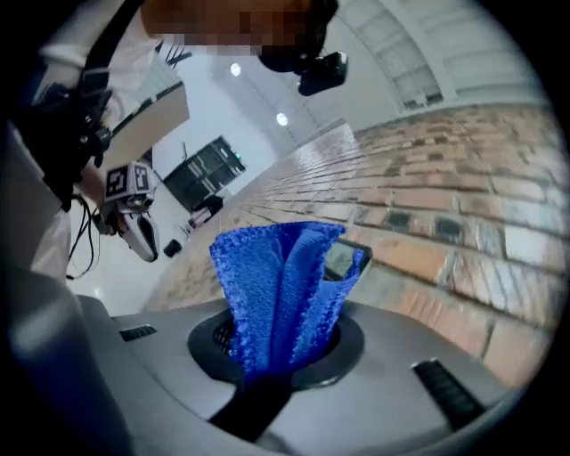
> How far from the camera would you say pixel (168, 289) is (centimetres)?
68.8cm.
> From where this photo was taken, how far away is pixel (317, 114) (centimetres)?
312.1cm.
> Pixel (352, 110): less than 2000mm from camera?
Yes.
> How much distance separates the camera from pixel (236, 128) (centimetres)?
371.4cm.
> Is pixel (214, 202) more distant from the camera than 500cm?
No.
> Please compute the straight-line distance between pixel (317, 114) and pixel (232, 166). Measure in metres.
3.037m.
